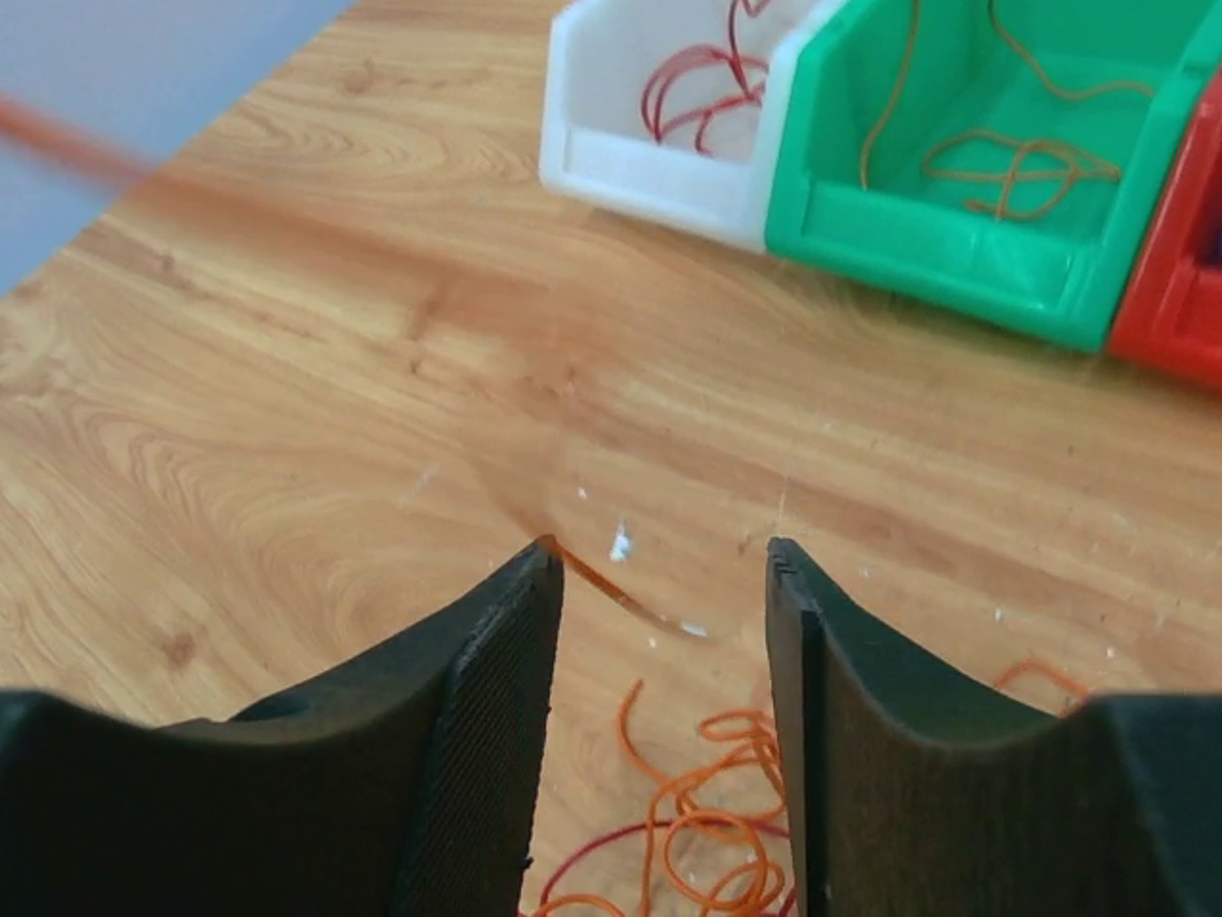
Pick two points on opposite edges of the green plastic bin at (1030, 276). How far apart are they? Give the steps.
Real span ≈ 12.0 cm
Edges: (800, 58), (1165, 175)
Span in pixels = sqrt((1165 - 800)^2 + (175 - 58)^2) = 383 px
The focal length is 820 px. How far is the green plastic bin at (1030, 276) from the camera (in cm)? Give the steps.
Distance from the camera = focal length * real span / span in pixels = 820 * 12.0 / 383 = 25.7 cm
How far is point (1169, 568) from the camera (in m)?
0.224
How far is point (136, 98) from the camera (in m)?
0.554
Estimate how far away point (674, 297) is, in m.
0.338
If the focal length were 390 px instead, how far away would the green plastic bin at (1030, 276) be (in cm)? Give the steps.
Distance from the camera = focal length * real span / span in pixels = 390 * 12.0 / 383 = 12.2 cm
